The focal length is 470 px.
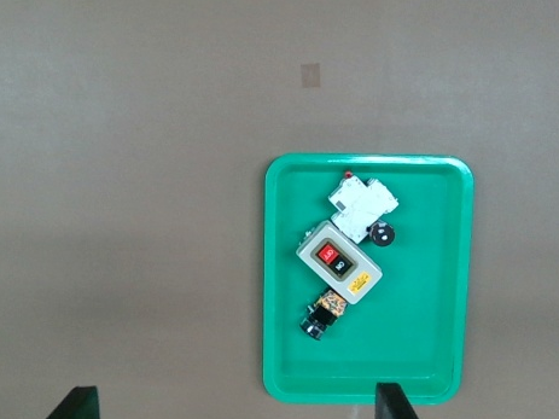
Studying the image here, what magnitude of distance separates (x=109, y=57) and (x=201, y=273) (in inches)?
11.91

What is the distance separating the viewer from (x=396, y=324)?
2.075 feet

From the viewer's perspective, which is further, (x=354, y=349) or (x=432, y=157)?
(x=354, y=349)

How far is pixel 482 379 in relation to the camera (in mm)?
647

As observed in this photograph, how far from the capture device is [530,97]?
0.606 m

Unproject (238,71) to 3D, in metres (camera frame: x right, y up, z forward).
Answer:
(-0.053, 0.174, 0.595)

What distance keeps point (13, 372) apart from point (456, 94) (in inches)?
27.75

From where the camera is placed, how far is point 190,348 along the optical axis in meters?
0.634

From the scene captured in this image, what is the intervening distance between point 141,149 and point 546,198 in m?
0.535

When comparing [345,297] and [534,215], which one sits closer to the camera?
[345,297]

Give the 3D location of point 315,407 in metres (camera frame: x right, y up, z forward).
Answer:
(0.050, -0.276, 0.647)

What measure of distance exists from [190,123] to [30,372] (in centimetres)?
41.0

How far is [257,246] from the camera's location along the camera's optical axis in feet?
2.036

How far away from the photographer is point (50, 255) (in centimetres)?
61.8

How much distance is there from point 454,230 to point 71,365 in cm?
54.8

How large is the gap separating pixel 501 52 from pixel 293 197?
0.321 m

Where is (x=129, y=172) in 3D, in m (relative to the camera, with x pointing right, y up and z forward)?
(-0.196, 0.049, 0.607)

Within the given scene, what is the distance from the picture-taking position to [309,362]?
63.8 cm

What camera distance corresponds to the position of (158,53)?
59.1cm

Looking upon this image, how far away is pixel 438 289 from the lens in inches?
24.71
